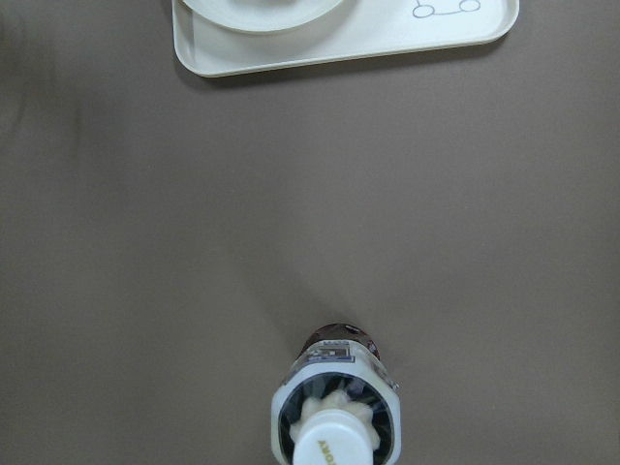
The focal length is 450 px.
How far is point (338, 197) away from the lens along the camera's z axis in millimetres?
392

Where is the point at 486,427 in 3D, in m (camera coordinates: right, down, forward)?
(0.142, 0.159, 0.361)

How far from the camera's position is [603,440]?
0.353m

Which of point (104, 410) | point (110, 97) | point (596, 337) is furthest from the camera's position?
point (110, 97)

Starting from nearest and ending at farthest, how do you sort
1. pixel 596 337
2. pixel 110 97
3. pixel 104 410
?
pixel 596 337, pixel 104 410, pixel 110 97

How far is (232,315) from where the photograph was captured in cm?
38.8

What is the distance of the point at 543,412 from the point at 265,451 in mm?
228

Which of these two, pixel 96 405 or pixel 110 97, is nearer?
pixel 96 405

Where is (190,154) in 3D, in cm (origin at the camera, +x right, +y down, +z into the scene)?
(-11.0, -7.0, 40.8)

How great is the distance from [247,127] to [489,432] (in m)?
0.329

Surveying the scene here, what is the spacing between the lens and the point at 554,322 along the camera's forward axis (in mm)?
366

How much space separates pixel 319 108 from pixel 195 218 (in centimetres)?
14.9

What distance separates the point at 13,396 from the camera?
1.296ft

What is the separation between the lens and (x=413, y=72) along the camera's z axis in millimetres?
399

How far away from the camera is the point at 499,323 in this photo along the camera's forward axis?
0.370 metres

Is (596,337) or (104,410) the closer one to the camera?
(596,337)

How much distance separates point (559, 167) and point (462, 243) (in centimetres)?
10.5

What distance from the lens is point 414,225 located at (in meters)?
0.384

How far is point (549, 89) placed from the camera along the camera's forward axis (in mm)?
388

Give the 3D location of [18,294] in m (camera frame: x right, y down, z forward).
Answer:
(-0.266, 0.057, 0.406)

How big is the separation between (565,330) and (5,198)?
50.9 centimetres

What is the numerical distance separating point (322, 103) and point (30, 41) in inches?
11.56
